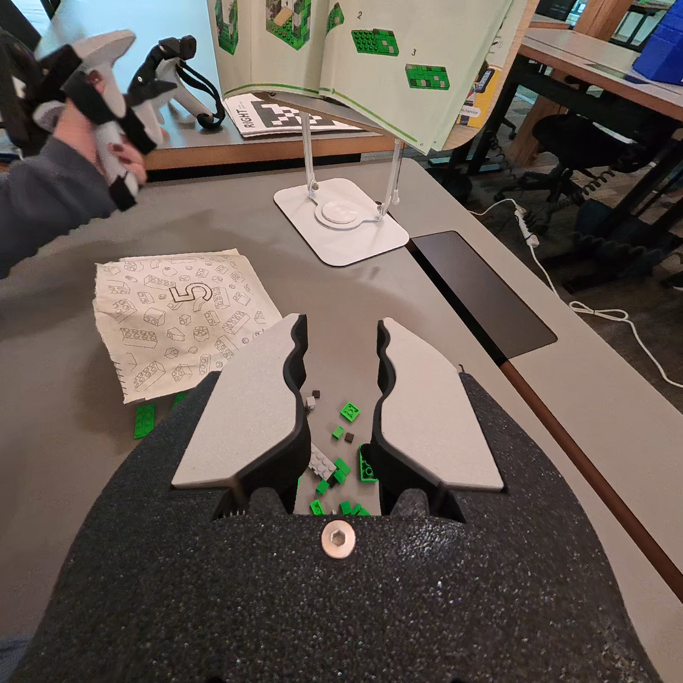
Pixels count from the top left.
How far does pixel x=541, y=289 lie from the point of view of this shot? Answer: approx. 44.8 cm
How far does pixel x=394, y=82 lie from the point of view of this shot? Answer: approx. 30.0 cm
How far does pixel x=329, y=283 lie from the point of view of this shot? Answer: approx. 41.5 cm
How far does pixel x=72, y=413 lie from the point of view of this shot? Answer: approx. 28.2 cm
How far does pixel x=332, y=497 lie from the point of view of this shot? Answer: approx. 26.2 cm
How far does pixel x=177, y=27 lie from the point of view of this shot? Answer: approx. 93.7 cm
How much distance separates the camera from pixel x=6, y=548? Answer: approx. 22.2 cm
